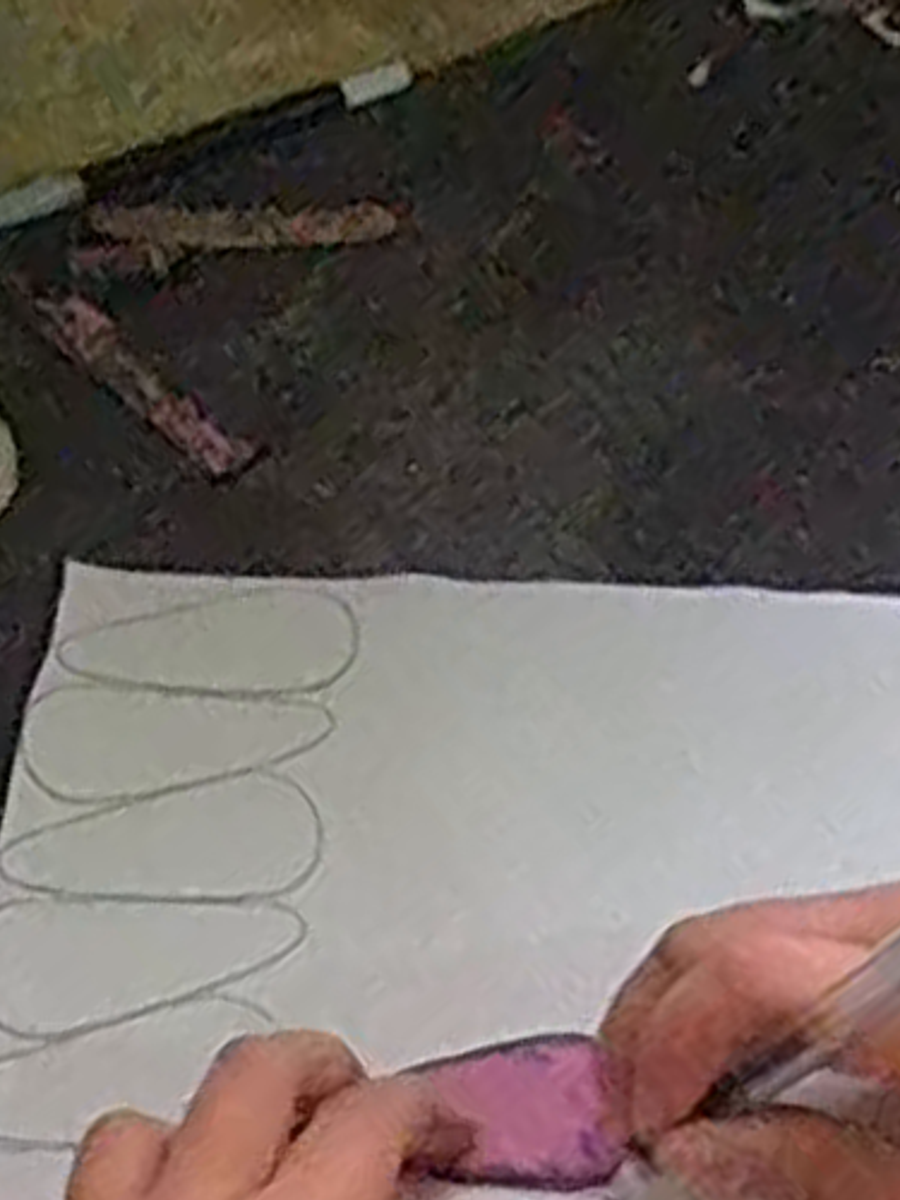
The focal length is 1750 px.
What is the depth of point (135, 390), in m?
0.477
